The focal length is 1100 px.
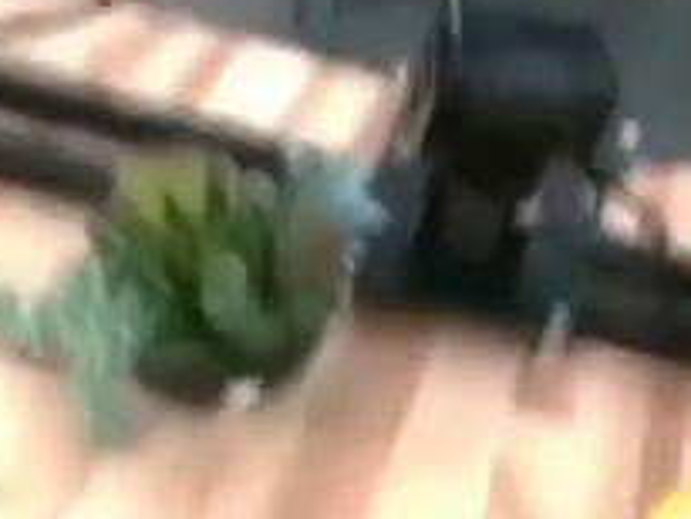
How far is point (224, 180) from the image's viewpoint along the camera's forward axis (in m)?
0.45

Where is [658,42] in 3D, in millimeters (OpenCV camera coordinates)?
(685, -483, 2374)

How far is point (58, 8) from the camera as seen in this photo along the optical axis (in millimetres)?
757

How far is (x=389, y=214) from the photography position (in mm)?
576

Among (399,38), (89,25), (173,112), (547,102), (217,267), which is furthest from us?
(399,38)

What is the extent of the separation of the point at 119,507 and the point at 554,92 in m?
0.25

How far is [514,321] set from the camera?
0.56m

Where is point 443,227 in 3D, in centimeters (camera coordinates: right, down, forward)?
(5.0, -1.6, 55.6)

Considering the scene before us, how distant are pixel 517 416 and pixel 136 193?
0.20m

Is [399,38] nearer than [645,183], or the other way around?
[645,183]

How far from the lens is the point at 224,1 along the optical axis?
96.15 inches

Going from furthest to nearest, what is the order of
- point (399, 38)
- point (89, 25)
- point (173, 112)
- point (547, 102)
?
point (399, 38), point (89, 25), point (173, 112), point (547, 102)

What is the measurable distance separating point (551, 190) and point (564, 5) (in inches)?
5.21

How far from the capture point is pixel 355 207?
1.575 feet

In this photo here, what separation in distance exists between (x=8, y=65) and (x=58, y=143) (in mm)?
73

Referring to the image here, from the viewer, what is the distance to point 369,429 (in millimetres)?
509

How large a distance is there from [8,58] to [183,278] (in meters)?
0.30

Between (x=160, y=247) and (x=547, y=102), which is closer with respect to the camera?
(x=160, y=247)

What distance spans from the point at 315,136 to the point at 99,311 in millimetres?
248

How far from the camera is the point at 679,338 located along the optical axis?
1.810 ft

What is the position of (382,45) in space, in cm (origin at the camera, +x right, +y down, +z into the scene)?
(8.5, -41.1, 222.7)

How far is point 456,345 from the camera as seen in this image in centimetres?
55.5
